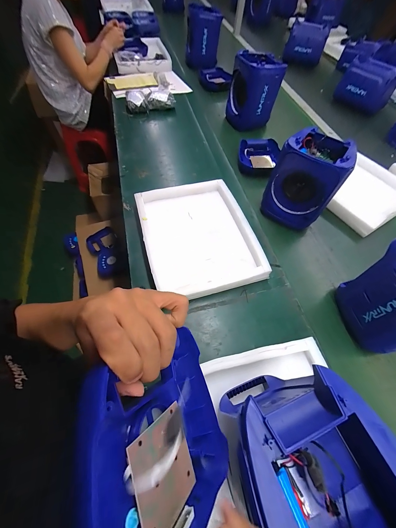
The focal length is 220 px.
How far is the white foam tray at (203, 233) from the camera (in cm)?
59.6
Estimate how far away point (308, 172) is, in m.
0.547
